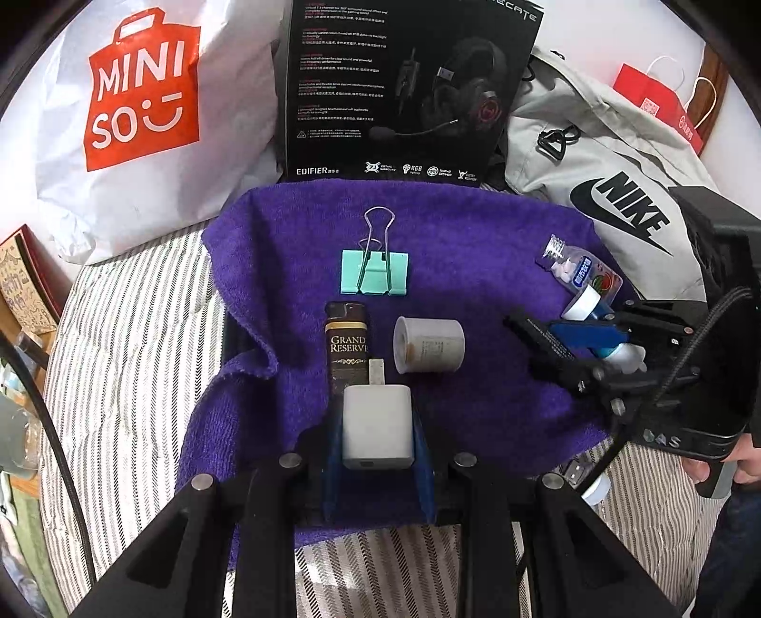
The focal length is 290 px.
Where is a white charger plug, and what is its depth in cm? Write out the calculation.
Position in the image: (376, 425)
Opposite edges: (342, 415), (412, 413)
Span in pixels = sqrt((412 - 342)^2 + (415 - 413)^2) = 70 px
Actual span: about 2.5 cm
Depth = focal length * actual span / span in pixels = 290 * 2.5 / 70 = 10.4 cm
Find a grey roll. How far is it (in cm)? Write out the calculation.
Position in the image: (427, 344)
Opposite edges: (429, 318), (429, 372)
Span in pixels = 372 - 318 = 54 px
Actual span: about 2.7 cm
Depth = focal length * actual span / span in pixels = 290 * 2.7 / 54 = 14.5 cm
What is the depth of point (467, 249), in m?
0.22
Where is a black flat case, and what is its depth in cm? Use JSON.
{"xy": [547, 340], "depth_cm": 17.0}
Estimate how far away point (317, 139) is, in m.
0.21
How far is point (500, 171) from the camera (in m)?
0.30
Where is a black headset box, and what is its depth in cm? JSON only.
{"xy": [404, 90], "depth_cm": 18.2}
